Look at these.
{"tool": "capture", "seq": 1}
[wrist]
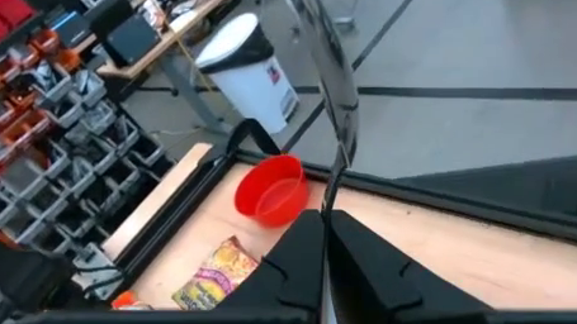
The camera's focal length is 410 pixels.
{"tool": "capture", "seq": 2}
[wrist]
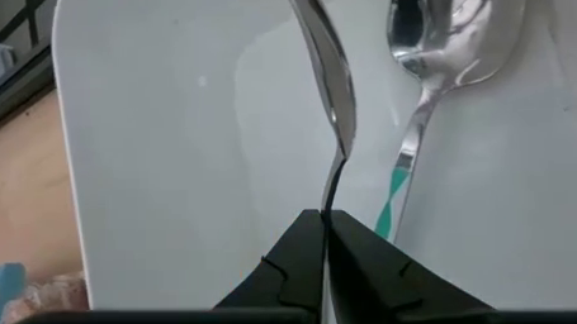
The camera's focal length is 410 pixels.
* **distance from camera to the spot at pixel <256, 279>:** 7 cm
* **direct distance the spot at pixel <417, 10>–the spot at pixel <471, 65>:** 2 cm
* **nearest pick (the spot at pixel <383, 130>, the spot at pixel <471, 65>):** the spot at pixel <471, 65>
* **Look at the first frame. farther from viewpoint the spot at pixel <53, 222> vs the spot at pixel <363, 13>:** the spot at pixel <363, 13>
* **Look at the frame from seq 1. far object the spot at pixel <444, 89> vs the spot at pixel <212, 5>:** the spot at pixel <212, 5>
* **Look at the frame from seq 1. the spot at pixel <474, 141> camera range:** 165 cm
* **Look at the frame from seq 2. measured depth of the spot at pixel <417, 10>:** 12 cm
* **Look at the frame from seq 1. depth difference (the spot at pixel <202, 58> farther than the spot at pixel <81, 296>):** 155 cm
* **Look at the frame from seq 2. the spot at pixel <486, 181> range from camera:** 13 cm
